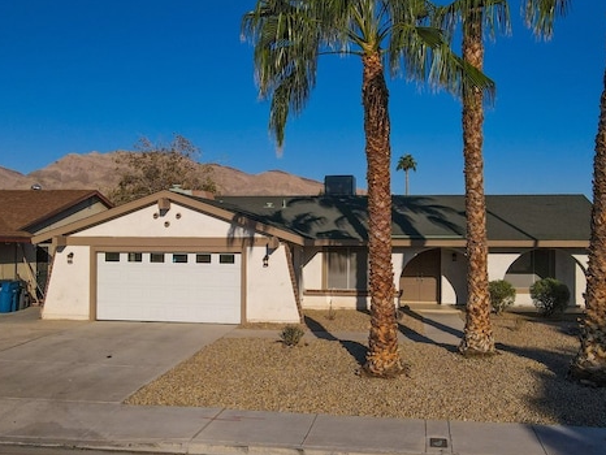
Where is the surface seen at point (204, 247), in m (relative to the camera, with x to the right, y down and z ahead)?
(-2.72, 0.57, 16.41)

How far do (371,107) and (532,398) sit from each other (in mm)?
5420

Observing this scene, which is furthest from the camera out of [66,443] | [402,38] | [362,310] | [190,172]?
[190,172]

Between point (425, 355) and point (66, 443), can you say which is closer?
point (66, 443)

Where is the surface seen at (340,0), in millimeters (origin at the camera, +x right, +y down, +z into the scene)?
(596, -3604, 9257)

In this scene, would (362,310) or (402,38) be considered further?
(362,310)

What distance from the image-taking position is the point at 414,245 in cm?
1899

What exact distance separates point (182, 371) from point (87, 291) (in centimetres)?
733

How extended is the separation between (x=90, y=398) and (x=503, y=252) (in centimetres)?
1413

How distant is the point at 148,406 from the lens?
29.4 ft

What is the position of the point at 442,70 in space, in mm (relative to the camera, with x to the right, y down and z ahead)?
(2202, -2463, 9051)

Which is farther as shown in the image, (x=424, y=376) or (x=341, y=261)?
(x=341, y=261)

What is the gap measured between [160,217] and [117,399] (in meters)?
8.07

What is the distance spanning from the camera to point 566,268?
19636 mm

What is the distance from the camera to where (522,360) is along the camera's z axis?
11189 mm

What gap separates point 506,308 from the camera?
745 inches

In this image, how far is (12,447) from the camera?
25.0 feet

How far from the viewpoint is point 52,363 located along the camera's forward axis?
11858mm

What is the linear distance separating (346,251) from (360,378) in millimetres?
10296

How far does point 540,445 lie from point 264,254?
10.2 m

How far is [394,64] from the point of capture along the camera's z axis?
9.75m

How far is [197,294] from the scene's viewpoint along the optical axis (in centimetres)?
1655

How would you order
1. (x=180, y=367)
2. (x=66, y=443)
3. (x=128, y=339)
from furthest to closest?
(x=128, y=339), (x=180, y=367), (x=66, y=443)
